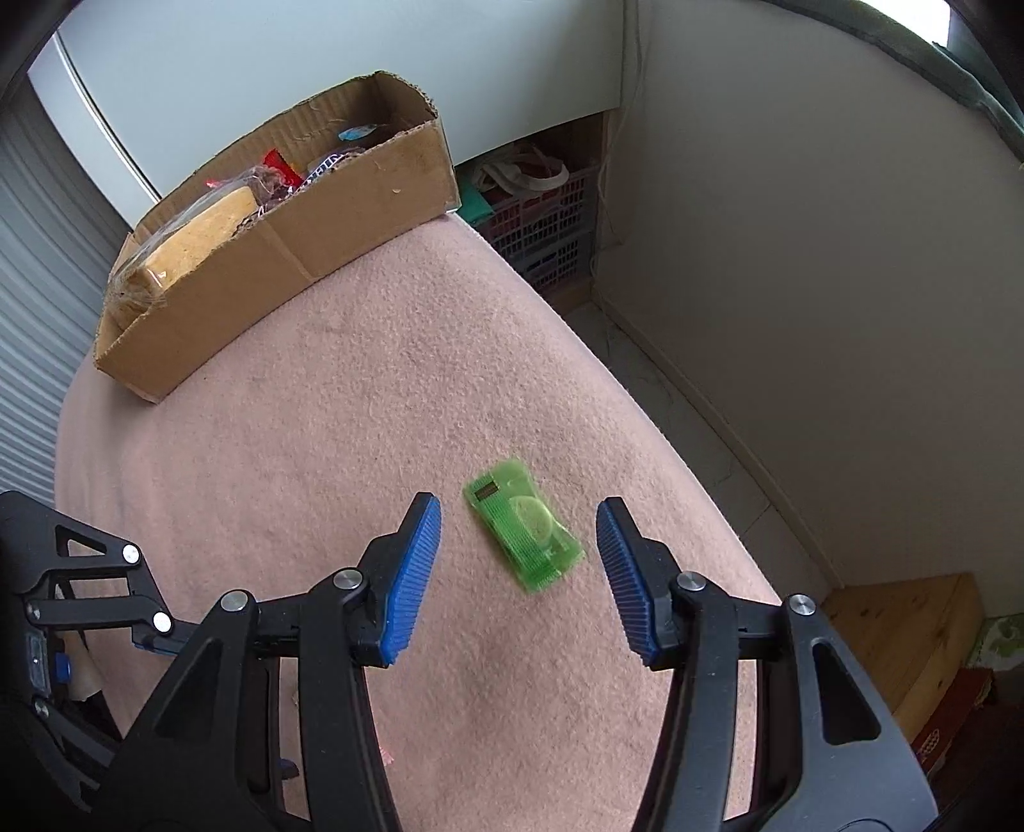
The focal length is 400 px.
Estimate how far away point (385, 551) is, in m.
0.088
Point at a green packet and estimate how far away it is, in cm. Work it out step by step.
Pixel: (522, 535)
Edges: (498, 542), (548, 507)
Apparent size = √((548 − 498)² + (542 − 507)²) = 61 px
Physical size ≈ 2.2 cm
Distance from the camera = focal length × physical size / apparent size = 400 × 2.2 / 61 = 14.4 cm
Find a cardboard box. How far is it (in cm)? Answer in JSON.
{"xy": [300, 210], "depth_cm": 15.7}
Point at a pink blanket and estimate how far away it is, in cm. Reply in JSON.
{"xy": [332, 409], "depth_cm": 17.0}
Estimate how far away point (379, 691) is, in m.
0.120
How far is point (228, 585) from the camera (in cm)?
14.1
